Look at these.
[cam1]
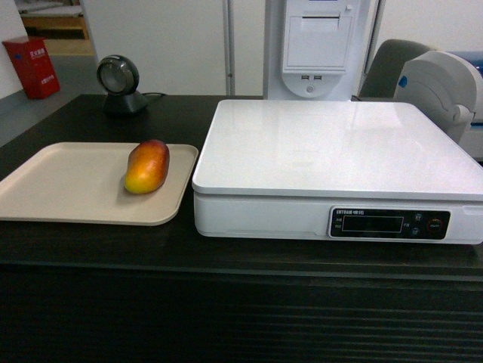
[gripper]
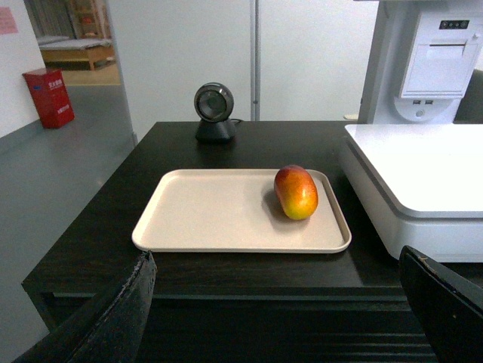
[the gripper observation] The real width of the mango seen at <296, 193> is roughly 5.9 centimetres.
